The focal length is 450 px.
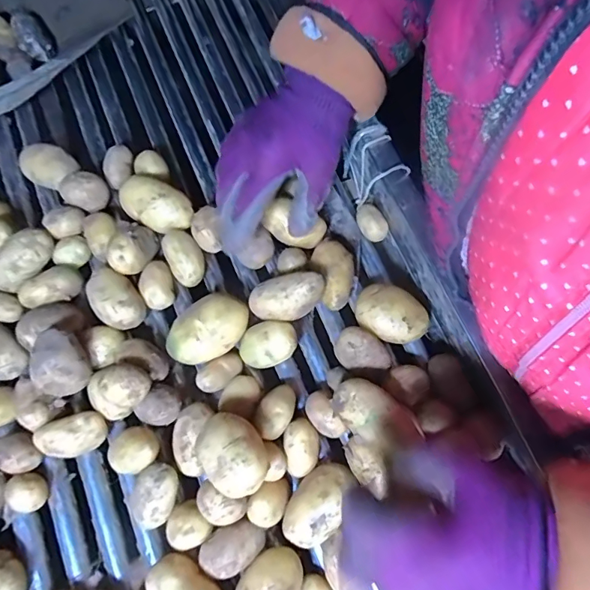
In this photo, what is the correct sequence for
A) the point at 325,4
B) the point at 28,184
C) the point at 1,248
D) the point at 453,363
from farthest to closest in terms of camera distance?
1. the point at 28,184
2. the point at 1,248
3. the point at 453,363
4. the point at 325,4

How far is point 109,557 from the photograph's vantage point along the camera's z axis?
37.3 centimetres

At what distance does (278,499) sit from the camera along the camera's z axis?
0.352 m

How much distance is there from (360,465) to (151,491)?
163 mm

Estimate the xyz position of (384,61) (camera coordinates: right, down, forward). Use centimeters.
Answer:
(7.2, -18.2, 34.8)

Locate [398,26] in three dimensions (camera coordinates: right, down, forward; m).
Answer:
(0.079, -0.200, 0.333)

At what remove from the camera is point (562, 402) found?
0.839ft

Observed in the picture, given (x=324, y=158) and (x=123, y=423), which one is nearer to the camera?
(x=324, y=158)

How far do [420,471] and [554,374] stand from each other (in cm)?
9.6

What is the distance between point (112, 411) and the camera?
1.272 ft

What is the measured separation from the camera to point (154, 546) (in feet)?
1.233

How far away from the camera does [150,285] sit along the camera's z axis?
16.83 inches

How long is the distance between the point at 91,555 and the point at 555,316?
1.303ft

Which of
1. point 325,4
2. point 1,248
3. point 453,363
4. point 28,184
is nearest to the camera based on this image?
point 325,4

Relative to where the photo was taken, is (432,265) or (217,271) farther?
(217,271)

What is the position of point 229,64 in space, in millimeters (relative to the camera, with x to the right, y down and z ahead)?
(-72, -266, 536)

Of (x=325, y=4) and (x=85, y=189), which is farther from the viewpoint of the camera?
(x=85, y=189)

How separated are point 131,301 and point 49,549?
0.722 feet

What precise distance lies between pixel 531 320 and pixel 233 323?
24.2 centimetres

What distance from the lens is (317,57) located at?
334 mm

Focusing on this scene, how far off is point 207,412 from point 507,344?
9.75 inches

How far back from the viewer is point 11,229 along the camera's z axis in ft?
1.484

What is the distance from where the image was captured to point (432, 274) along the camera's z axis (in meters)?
0.386
